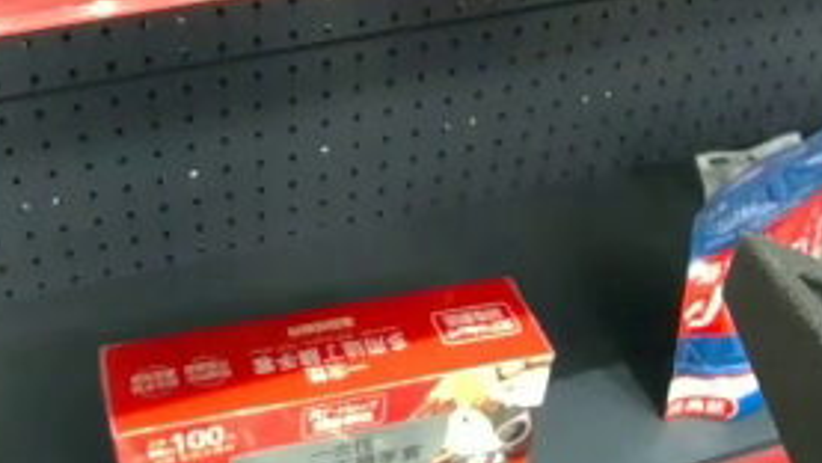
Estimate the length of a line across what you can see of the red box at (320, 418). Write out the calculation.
Physical size ≈ 23.4 cm
Opposite edges: (117, 459), (548, 373)
Size in pixels = √((548 − 117)² + (459 − 373)²) = 439 px
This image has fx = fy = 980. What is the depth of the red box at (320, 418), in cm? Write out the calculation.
Depth = focal length × physical size / size in pixels = 980 × 23.4 / 439 = 52.2 cm
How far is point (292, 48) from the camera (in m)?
0.69
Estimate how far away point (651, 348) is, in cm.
69.5
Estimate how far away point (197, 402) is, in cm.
50.2
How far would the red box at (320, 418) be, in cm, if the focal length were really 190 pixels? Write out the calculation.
Depth = focal length × physical size / size in pixels = 190 × 23.4 / 439 = 10.1 cm
